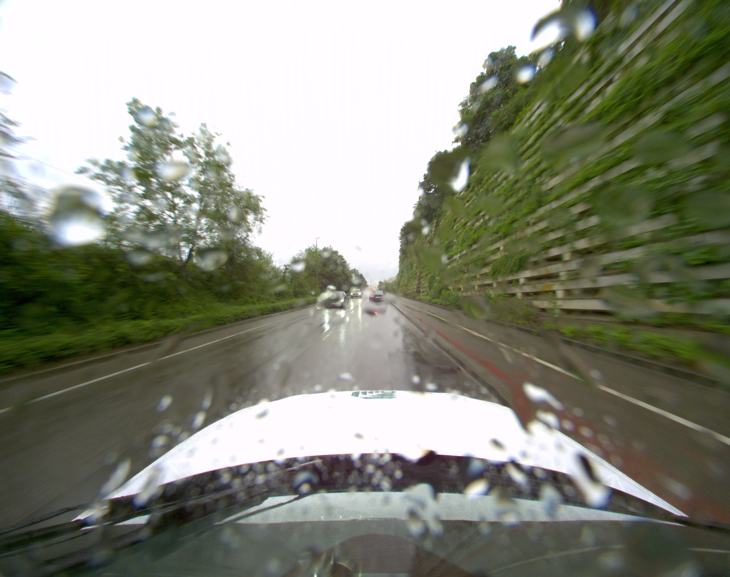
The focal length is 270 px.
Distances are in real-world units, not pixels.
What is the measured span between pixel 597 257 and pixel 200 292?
49.2 ft

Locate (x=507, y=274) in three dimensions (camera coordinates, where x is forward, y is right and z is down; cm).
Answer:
(1196, 603, -52)

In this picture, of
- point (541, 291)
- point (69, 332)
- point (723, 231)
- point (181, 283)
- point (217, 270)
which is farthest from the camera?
point (217, 270)

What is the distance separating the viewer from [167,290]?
32.7 feet

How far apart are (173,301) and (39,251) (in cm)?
450

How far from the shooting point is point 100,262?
7199 mm

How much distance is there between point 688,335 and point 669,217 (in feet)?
7.96

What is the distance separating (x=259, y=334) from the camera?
9605 mm

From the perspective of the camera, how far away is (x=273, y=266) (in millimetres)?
24137

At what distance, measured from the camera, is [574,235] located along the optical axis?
323 inches

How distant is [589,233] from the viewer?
7618mm

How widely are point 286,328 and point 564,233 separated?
33.1 feet

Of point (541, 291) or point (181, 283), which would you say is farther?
point (181, 283)

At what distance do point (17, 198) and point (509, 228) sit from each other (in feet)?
51.5

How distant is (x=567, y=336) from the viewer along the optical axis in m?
6.48

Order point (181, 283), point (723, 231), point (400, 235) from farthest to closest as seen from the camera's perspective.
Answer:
point (400, 235)
point (181, 283)
point (723, 231)

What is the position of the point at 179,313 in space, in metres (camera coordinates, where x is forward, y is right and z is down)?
(9.66, -6.75, 0.92)

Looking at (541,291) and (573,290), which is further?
(541,291)

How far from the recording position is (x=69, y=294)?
6554mm

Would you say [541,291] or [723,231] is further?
[541,291]

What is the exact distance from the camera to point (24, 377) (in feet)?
15.0

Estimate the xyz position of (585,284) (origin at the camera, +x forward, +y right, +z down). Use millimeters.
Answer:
(7546, 5941, -56)

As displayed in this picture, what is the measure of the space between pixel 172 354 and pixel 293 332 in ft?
11.9
